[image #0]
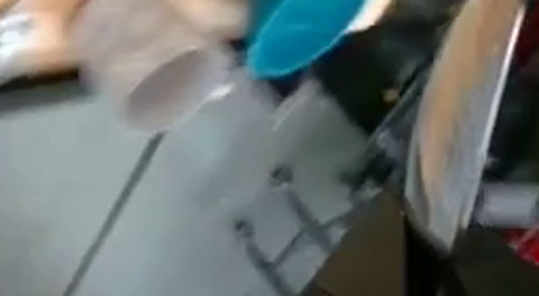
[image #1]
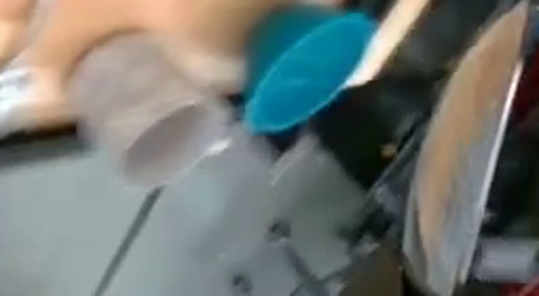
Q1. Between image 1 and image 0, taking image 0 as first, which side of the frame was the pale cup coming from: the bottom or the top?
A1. the top

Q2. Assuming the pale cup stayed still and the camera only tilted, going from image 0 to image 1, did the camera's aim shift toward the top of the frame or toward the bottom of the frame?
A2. toward the top of the frame

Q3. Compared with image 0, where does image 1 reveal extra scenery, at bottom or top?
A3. top

